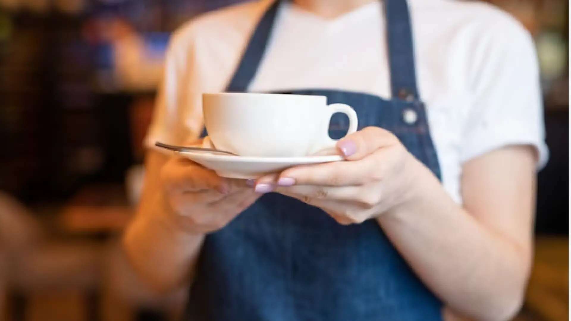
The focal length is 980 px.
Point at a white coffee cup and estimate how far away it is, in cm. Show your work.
Pixel: (271, 123)
Edges: (204, 121), (356, 127)
Apparent size = sqrt((356 - 204)^2 + (127 - 121)^2) = 152 px
Physical size: about 13.7 cm
Distance from the camera = focal length * physical size / apparent size = 980 * 13.7 / 152 = 88.3 cm
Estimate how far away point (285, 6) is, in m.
1.233
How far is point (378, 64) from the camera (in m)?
1.136
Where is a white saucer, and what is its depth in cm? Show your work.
Pixel: (250, 163)
Edges: (181, 155), (342, 160)
Apparent size = sqrt((342 - 181)^2 + (160 - 155)^2) = 161 px
Physical size: about 13.5 cm
Distance from the camera = focal length * physical size / apparent size = 980 * 13.5 / 161 = 82.2 cm
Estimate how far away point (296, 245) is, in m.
1.099
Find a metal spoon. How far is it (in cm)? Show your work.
Pixel: (191, 148)
Edges: (155, 144), (237, 155)
Apparent size = sqrt((237 - 155)^2 + (155 - 144)^2) = 83 px
Physical size: about 7.4 cm
Distance from the camera = focal length * physical size / apparent size = 980 * 7.4 / 83 = 87.4 cm
